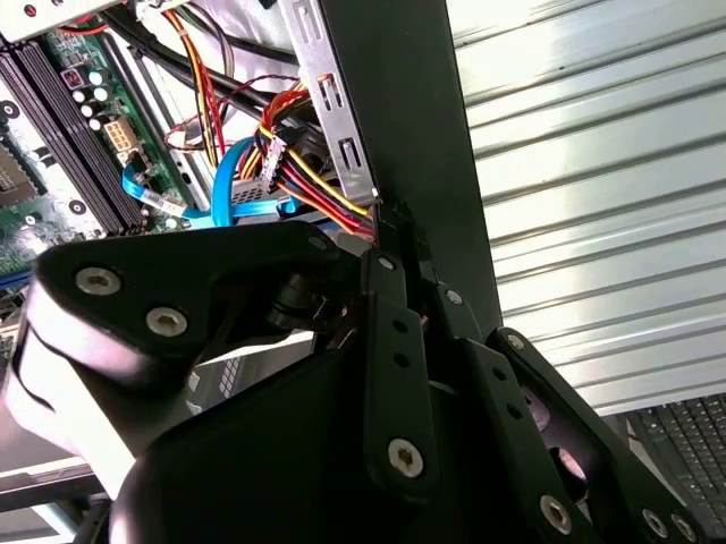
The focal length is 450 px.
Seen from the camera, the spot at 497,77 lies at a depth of 30.5 cm.
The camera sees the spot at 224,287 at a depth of 9.2 cm.
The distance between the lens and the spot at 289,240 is 10.9 cm.
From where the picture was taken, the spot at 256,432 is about 6.6 cm away.
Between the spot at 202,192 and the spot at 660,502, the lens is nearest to the spot at 660,502.
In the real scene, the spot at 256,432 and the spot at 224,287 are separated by 3.6 cm, point to point.
